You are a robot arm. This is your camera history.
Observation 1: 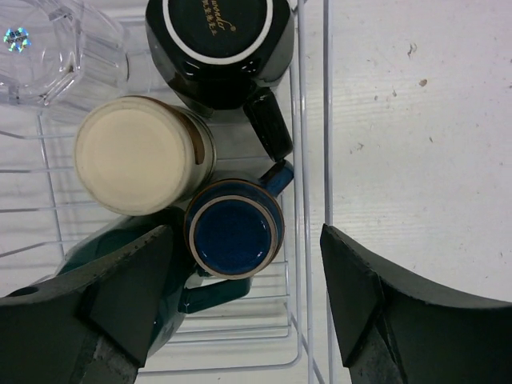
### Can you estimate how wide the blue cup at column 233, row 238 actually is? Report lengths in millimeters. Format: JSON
{"value_mm": 58}

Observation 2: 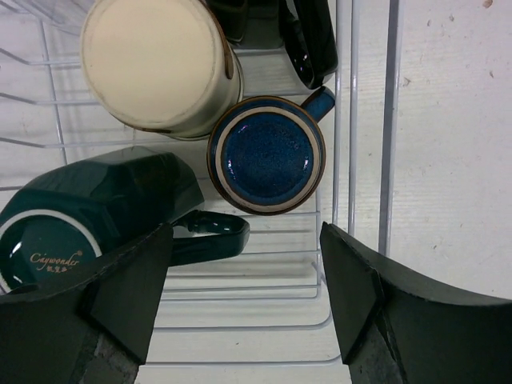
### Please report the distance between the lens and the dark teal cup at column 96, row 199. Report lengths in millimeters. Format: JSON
{"value_mm": 128}

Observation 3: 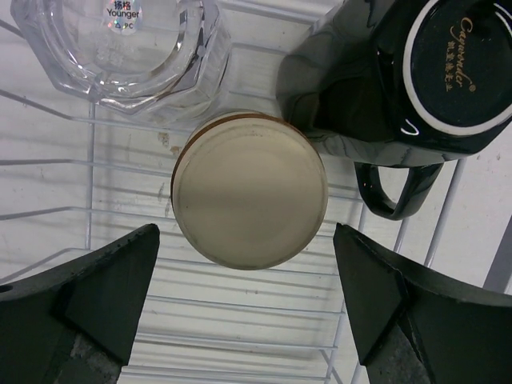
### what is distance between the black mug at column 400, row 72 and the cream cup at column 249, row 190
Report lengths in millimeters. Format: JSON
{"value_mm": 67}

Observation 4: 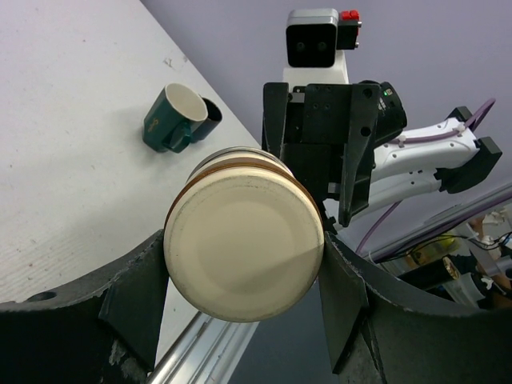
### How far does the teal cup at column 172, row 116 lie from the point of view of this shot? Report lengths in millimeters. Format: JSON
{"value_mm": 507}

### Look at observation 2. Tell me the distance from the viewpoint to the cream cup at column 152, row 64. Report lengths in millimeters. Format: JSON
{"value_mm": 137}

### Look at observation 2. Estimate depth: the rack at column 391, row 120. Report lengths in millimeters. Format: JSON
{"value_mm": 236}

